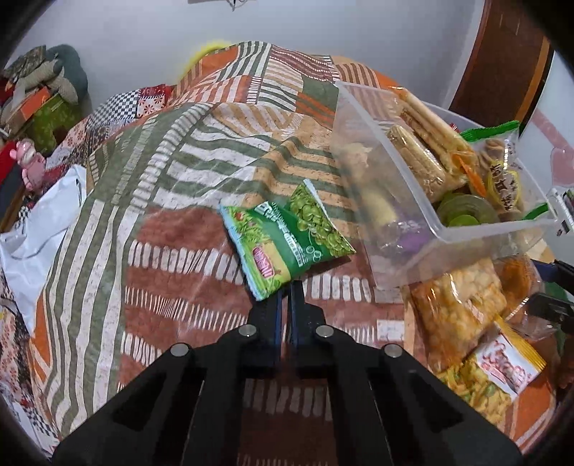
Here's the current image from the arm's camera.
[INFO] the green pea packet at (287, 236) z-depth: 12.4 cm
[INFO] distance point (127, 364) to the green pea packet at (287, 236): 14.3 cm
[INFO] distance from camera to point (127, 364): 10.1 cm
